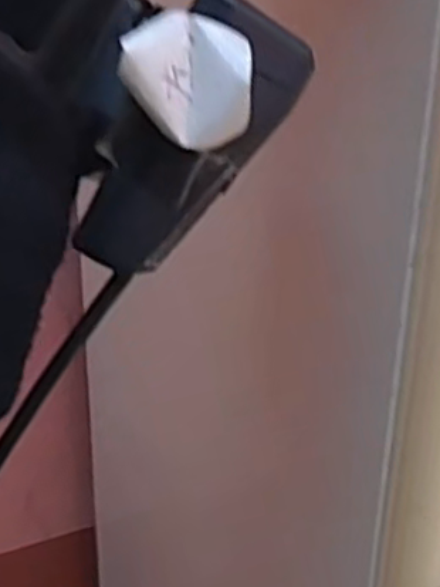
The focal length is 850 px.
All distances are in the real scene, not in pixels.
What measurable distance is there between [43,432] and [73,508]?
0.065 m

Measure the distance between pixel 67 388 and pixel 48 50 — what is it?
0.446 meters

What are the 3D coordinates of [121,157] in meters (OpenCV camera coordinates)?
(-0.023, -0.031, 0.206)

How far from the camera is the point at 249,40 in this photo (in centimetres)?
19.9

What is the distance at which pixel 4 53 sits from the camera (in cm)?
18.0

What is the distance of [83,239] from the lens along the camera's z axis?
8.15 inches

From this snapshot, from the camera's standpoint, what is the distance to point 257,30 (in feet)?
0.658

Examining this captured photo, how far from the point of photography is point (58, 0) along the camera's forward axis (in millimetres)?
185

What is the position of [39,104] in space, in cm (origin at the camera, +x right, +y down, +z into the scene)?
(-3.8, -3.9, 18.8)

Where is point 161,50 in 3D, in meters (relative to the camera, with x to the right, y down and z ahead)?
(-0.012, -0.052, 0.193)

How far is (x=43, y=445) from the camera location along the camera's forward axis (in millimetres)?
614

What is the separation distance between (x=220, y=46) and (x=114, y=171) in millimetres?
37

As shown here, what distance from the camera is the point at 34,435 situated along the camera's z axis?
61.2 cm

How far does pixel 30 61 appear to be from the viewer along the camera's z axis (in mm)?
184

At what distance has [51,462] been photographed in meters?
0.618
